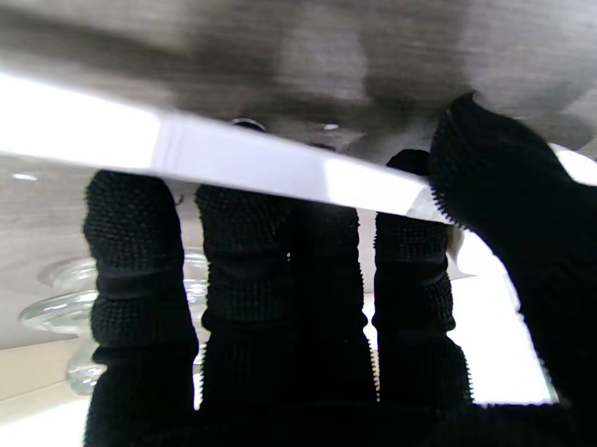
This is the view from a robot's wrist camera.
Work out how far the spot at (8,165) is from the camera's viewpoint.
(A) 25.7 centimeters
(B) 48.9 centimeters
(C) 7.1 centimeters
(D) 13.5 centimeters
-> (C) 7.1 centimeters
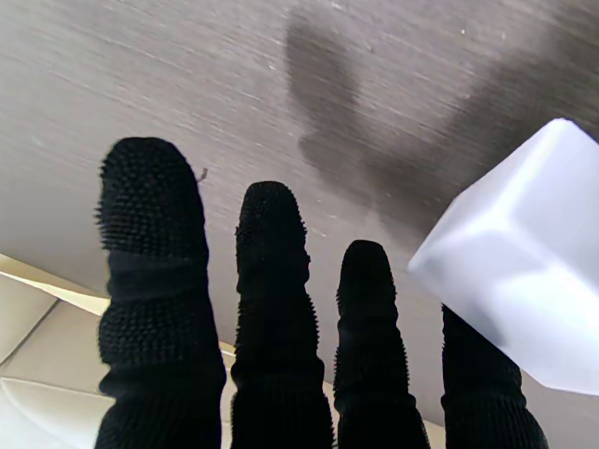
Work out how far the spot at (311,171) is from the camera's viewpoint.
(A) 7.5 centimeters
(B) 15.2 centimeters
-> (B) 15.2 centimeters
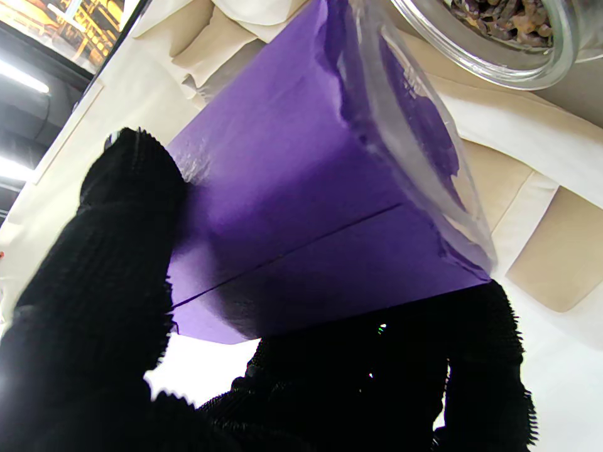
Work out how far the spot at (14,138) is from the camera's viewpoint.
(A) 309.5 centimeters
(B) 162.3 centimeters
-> (A) 309.5 centimeters
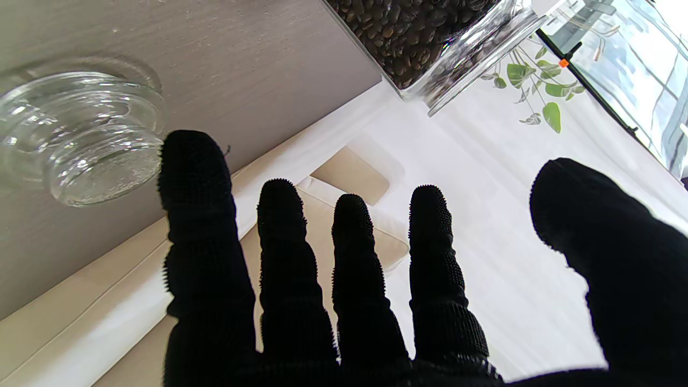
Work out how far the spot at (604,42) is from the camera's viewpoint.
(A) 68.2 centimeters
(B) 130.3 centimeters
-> (B) 130.3 centimeters
